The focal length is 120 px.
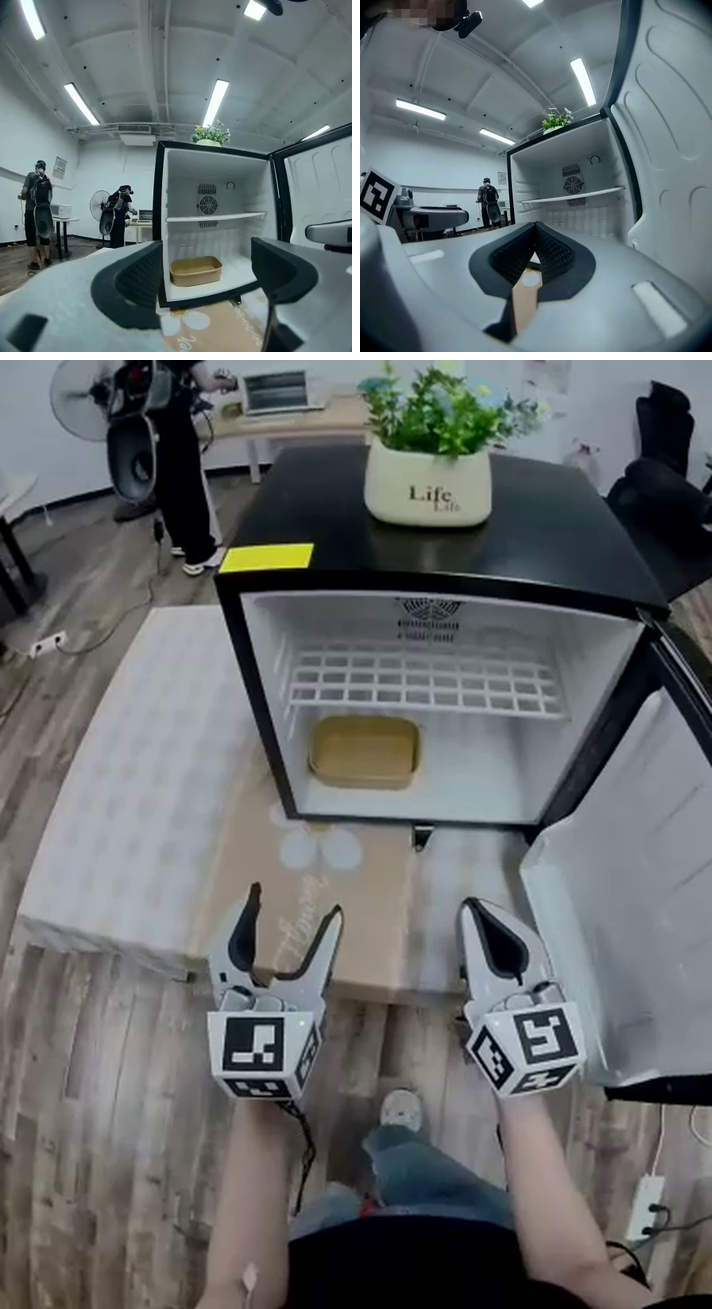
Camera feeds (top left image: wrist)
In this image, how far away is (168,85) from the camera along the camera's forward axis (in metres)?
2.364

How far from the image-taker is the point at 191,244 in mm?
455

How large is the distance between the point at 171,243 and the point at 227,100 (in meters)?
3.307

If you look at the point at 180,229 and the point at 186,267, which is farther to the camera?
the point at 180,229

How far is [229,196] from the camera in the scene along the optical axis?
52.1 centimetres

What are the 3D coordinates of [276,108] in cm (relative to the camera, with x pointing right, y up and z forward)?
(264.2, 198.1, 236.1)

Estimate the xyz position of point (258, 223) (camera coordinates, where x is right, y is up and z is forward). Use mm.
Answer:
(318, -189, 375)

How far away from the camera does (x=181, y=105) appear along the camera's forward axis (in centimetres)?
287.4

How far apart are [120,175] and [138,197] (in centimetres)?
89.6

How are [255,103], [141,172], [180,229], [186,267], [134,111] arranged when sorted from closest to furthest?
[186,267]
[180,229]
[255,103]
[134,111]
[141,172]

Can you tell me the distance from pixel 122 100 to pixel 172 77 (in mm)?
1336

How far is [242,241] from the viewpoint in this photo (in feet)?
1.484

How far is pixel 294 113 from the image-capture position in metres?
2.266

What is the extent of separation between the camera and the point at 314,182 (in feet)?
0.640

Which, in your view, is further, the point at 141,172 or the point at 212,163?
the point at 141,172

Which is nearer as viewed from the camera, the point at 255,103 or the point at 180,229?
the point at 180,229

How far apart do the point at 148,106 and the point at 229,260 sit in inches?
134.13

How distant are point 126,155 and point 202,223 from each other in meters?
3.770

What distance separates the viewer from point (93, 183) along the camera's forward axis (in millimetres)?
3548

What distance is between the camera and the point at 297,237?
0.658ft

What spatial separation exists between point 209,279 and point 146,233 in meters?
3.133

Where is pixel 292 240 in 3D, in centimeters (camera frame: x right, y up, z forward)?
(31.0, -17.8, 20.1)

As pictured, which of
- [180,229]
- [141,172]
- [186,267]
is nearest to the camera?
[186,267]
